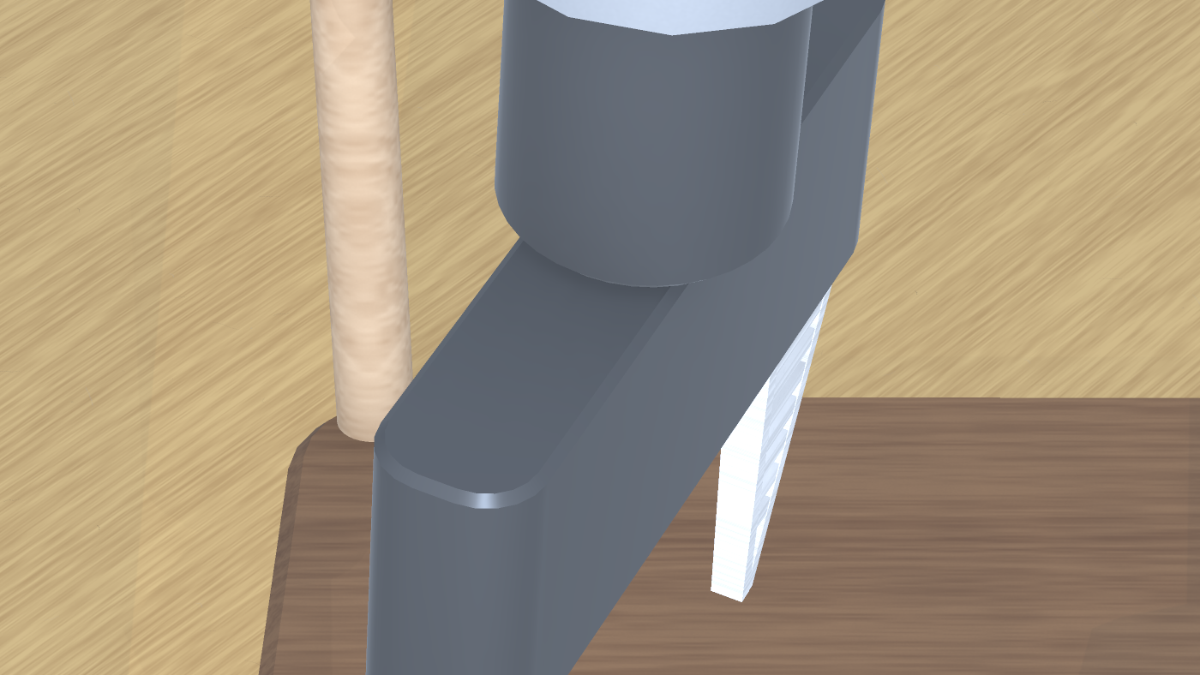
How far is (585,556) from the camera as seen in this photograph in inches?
33.35

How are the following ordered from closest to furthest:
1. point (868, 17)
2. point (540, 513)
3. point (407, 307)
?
point (540, 513) < point (868, 17) < point (407, 307)

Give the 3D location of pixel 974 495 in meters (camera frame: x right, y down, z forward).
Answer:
(0.131, 0.055, 1.931)

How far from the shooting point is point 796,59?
2.720ft

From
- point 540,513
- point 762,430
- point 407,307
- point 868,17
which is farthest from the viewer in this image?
point 407,307

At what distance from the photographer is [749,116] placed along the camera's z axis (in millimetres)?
826

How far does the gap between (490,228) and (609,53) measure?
2095 millimetres

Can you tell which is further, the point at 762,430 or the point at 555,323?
the point at 762,430

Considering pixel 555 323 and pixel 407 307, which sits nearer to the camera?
pixel 555 323

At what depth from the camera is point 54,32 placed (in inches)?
121.28

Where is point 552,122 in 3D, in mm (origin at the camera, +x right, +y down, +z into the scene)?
(-7, -32, 828)

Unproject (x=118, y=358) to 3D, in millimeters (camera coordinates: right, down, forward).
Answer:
(-245, 11, 2817)

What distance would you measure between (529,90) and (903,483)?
3.668 ft

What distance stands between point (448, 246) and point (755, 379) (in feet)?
6.537

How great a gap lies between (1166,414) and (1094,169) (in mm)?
981

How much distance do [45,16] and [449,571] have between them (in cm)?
230.1

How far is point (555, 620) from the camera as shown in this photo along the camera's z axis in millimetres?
843

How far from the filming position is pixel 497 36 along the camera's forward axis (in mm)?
3065

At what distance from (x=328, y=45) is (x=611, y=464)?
3.417 ft

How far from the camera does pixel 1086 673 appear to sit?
1.847 m

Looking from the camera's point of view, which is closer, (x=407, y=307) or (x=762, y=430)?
(x=762, y=430)

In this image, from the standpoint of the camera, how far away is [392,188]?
191.1 centimetres

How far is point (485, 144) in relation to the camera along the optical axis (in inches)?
117.10
